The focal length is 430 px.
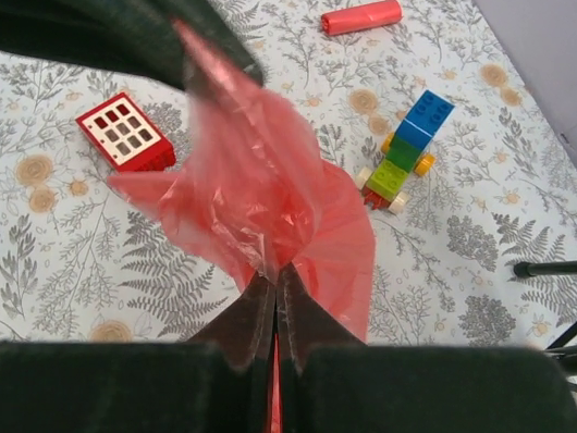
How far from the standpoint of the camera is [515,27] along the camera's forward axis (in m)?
0.605

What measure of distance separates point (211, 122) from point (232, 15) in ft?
1.806

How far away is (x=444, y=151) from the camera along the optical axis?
541 mm

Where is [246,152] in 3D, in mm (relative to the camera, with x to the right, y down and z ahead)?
(-12, -18, 118)

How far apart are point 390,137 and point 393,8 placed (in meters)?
0.219

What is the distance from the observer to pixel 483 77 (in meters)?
0.600

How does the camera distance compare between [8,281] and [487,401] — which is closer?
[487,401]

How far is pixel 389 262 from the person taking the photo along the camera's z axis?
1.549 feet

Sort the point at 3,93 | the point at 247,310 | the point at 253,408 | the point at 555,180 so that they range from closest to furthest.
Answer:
1. the point at 253,408
2. the point at 247,310
3. the point at 3,93
4. the point at 555,180

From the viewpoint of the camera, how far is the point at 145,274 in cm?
43.8

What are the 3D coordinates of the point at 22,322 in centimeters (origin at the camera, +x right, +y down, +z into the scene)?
(-25.8, 10.3, 40.6)

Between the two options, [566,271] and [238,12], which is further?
[238,12]

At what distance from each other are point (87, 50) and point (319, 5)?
1.914 feet

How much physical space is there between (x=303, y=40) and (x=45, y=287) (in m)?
0.445

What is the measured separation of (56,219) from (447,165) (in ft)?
1.505

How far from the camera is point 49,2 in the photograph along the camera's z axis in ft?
0.300

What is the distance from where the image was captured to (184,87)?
0.360 feet

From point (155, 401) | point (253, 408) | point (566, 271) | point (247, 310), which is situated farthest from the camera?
point (566, 271)

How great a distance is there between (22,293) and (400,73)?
526 mm

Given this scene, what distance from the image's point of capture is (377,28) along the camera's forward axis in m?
0.617

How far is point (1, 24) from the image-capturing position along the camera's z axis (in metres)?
0.111

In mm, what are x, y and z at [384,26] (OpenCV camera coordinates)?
(140, -276, 620)
